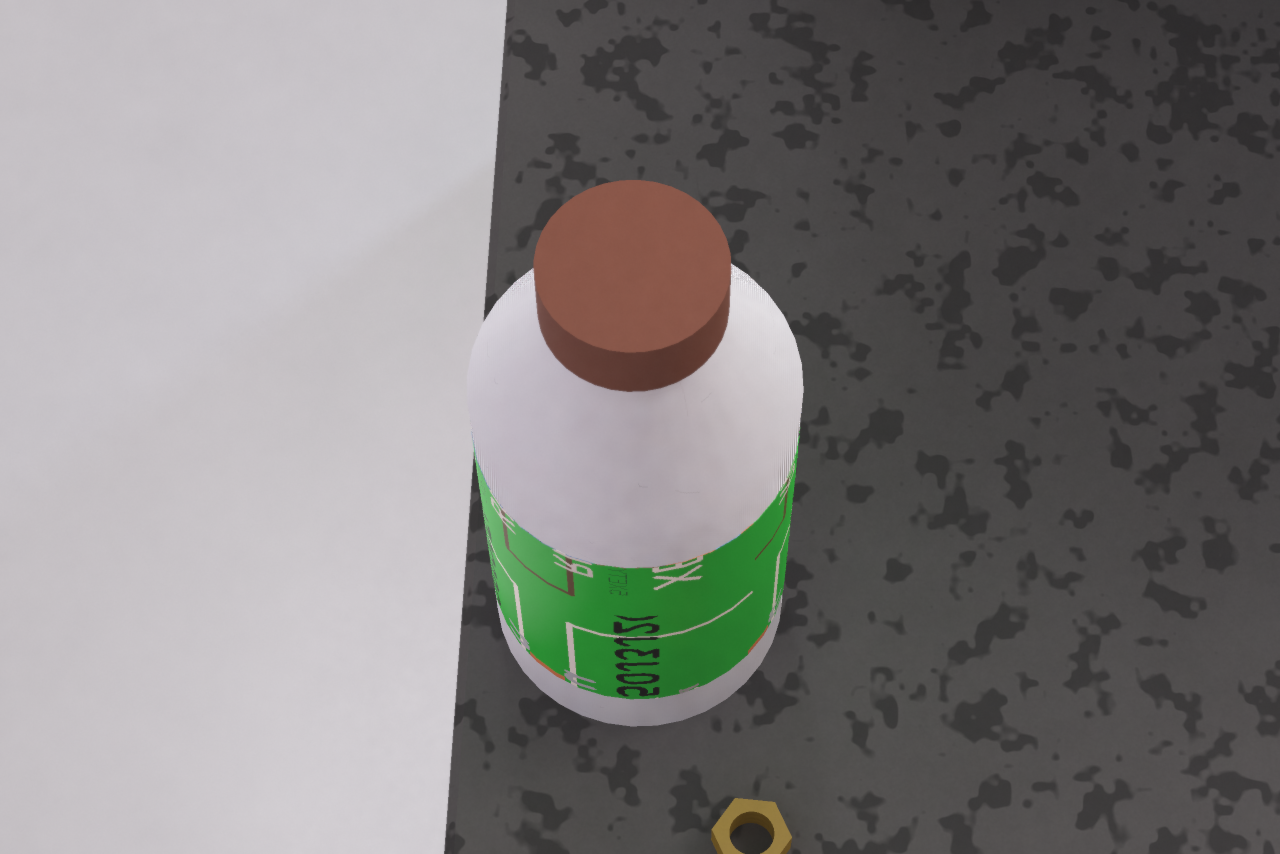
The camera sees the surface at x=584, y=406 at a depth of four hundred twenty millimetres.
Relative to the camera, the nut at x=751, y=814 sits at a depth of four hundred ninety-nine millimetres.
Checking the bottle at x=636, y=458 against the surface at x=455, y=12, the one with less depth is the bottle at x=636, y=458.
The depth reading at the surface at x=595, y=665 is four hundred eighty-six millimetres.
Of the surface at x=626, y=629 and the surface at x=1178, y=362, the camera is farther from the surface at x=1178, y=362.
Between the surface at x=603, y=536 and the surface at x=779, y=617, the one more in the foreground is the surface at x=603, y=536.
